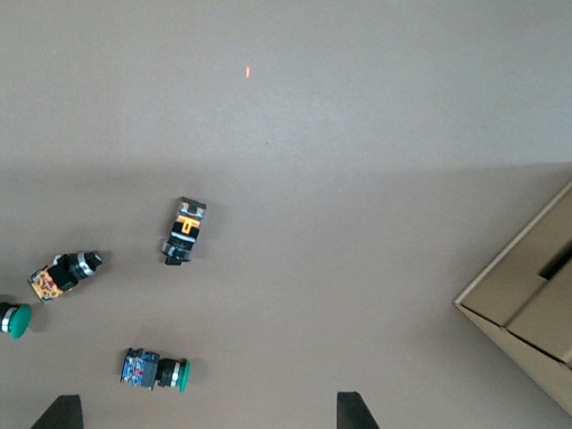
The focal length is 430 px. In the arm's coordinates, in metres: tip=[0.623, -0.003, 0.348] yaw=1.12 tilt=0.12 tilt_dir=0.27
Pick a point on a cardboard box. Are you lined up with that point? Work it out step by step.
Cardboard box: at (550, 297)
Where the gripper would land: (203, 233)
Offset right in the picture ~ 0.362 m
Offset up in the picture ~ -0.059 m
Picture right, in the arm's axes = (cos(yaw), sin(yaw)) = (cos(1.12), sin(1.12)) = (0.436, 0.900)
Picture up, in the arm's axes = (-sin(yaw), cos(yaw)) = (-0.900, 0.436)
Move = offset right * picture right + offset up * picture up = 0.362 * (0.436, 0.900) + (-0.059) * (-0.900, 0.436) = (0.211, 0.300) m
Target = tip + move = (0.623, -0.003) + (0.211, 0.300) = (0.834, 0.297) m
Distance to move = sqrt(0.211**2 + 0.300**2) = 0.367 m
Lined up (within 0.02 m)? 0.367 >= 0.02, so no
